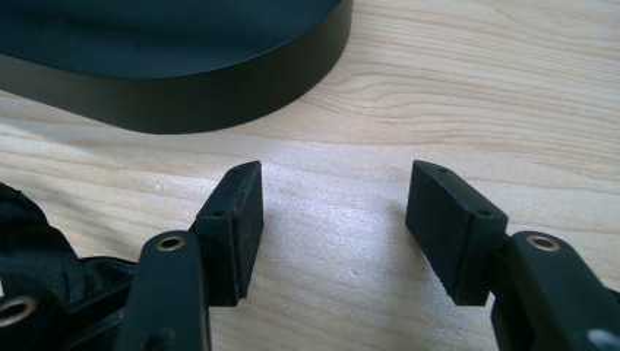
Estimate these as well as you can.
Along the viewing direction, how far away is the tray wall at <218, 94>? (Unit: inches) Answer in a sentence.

The range from the camera to the tray wall at <218, 94> is 4.4 inches.

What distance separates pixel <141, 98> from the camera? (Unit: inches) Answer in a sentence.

The camera sees pixel <141, 98> at a depth of 4.2 inches.

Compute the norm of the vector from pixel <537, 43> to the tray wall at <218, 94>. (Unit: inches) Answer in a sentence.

Pixel <537, 43> and the tray wall at <218, 94> sit about 6.0 inches from each other.

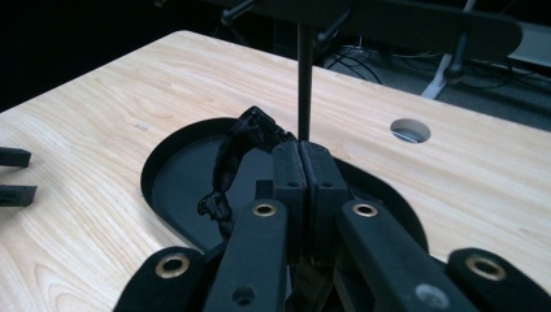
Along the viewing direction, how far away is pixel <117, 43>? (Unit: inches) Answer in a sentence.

The range from the camera to pixel <117, 43> is 38.5 inches.

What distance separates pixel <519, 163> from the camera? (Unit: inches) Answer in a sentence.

The camera sees pixel <519, 163> at a depth of 12.5 inches.

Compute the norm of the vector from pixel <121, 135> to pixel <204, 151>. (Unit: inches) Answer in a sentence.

Pixel <121, 135> and pixel <204, 151> sit about 5.2 inches from each other.

